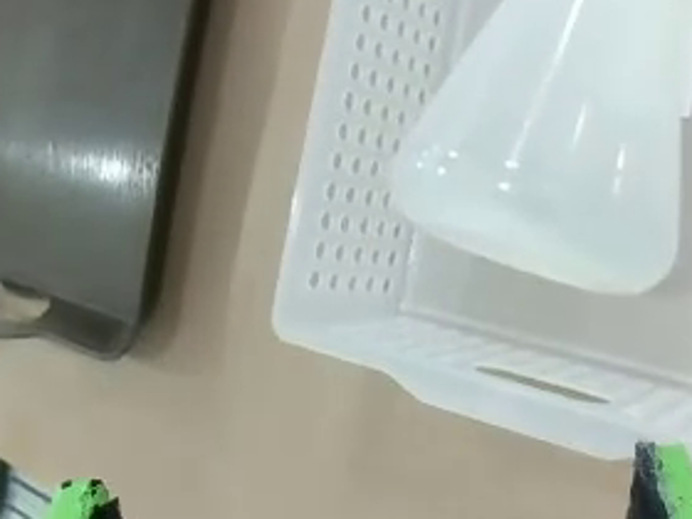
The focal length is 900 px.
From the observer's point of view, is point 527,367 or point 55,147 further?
point 55,147

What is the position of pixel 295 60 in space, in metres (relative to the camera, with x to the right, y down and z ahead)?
(-0.026, -0.101, 0.447)

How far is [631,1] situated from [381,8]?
0.103 metres

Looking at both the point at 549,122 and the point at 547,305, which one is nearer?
the point at 549,122

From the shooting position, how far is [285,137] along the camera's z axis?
0.449 metres

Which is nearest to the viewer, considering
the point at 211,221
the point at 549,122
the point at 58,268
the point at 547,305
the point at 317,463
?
the point at 549,122

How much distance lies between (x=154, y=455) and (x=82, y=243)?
0.138m

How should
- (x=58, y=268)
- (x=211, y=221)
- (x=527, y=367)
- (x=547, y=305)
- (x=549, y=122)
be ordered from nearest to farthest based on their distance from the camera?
(x=549, y=122) < (x=527, y=367) < (x=547, y=305) < (x=211, y=221) < (x=58, y=268)

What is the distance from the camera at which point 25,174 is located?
571mm

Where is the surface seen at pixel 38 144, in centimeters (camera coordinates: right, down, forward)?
(-20.3, -7.6, 56.5)

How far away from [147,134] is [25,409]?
0.207 metres

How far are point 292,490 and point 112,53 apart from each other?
0.281 meters

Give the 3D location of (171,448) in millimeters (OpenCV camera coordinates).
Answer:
(-97, 105, 486)

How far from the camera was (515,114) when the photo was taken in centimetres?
28.9

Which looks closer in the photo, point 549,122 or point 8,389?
point 549,122

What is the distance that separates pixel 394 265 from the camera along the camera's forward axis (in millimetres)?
392

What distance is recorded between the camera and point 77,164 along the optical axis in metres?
0.539

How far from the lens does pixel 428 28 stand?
0.381m

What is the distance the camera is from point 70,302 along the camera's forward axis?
21.14 inches

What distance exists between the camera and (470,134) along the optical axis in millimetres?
292

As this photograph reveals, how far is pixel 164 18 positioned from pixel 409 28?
0.190 m

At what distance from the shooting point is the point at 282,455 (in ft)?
1.447

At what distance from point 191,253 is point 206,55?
109 mm
